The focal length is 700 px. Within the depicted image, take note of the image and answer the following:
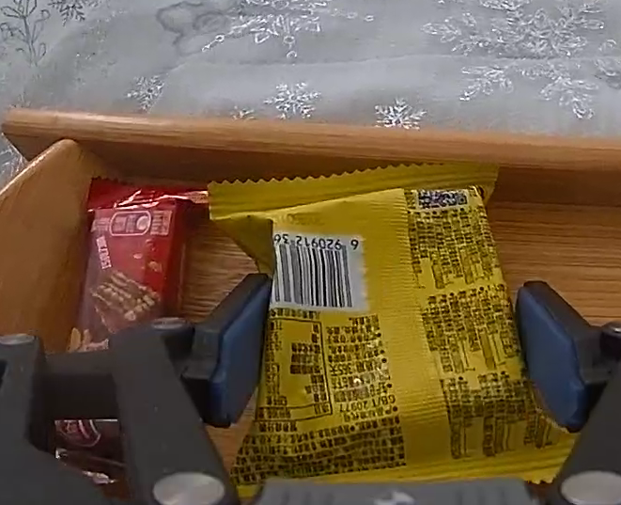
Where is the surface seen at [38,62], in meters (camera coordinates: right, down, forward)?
(-0.096, -0.062, 0.224)

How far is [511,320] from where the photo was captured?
0.152 m

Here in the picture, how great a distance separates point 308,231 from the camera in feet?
0.489

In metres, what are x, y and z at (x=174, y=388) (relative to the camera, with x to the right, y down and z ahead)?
(-0.017, 0.017, 0.084)

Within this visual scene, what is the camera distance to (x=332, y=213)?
0.503 ft

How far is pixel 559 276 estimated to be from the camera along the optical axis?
0.173 meters

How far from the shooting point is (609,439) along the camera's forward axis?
0.221 feet

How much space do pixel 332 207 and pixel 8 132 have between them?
11.4 cm

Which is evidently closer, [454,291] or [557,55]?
[454,291]

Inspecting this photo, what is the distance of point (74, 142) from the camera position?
0.653 feet

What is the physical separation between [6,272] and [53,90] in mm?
77

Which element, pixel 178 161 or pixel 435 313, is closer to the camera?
pixel 435 313

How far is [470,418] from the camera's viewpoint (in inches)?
5.04

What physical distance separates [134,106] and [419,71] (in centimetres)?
9.8

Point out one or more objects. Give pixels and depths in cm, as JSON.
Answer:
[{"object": "yellow snack packet", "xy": [395, 293], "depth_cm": 15.3}, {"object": "red snack bar", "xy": [132, 265], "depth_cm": 17.3}]

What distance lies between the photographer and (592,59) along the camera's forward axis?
221 millimetres

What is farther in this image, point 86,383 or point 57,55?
point 57,55

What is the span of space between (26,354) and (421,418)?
74 millimetres
